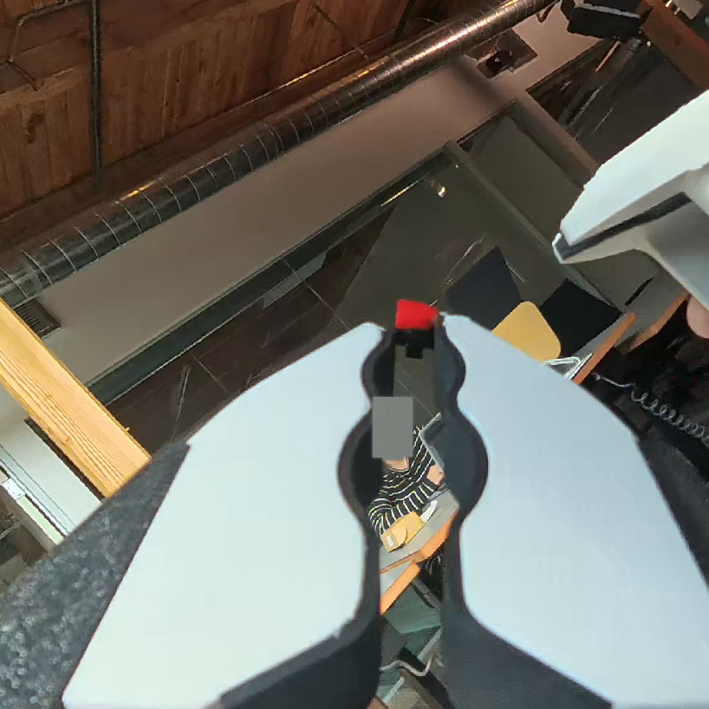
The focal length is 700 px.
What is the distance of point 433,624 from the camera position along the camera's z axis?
434.6 cm

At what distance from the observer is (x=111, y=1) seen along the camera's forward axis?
11.349 ft

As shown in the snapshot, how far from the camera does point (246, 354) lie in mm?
4498

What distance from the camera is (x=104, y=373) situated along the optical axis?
4101mm

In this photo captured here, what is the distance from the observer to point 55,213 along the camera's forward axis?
432.7 centimetres

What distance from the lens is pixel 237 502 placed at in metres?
0.087
